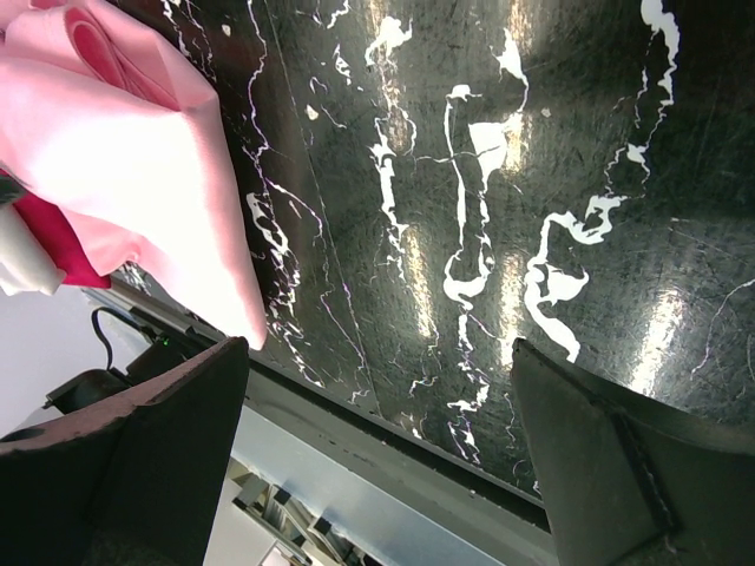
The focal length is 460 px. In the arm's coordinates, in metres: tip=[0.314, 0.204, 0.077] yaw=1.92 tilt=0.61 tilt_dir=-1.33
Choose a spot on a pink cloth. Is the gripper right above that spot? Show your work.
Pink cloth: pixel (111, 129)
Going straight down, the gripper lands at: (473, 235)
Gap right in the image ≈ -0.161 m
Gap up in the image ≈ 0.020 m
Image right, in the arm's axes = (cos(yaw), sin(yaw)) = (cos(1.92), sin(1.92)) = (-0.342, 0.940)
Image up, in the arm's axes = (-sin(yaw), cos(yaw)) = (-0.940, -0.342)
Move = gap right · image right + gap up · image up = -0.161 · (-0.342, 0.940) + 0.020 · (-0.940, -0.342) = (0.036, -0.158) m
Goal = tip + move = (0.314, 0.204) + (0.036, -0.158) = (0.350, 0.046) m
Length of the move = √(0.036² + (-0.158)²) = 0.162 m
Lined up (within 0.02 m)? 0.162 ≥ 0.02, so no
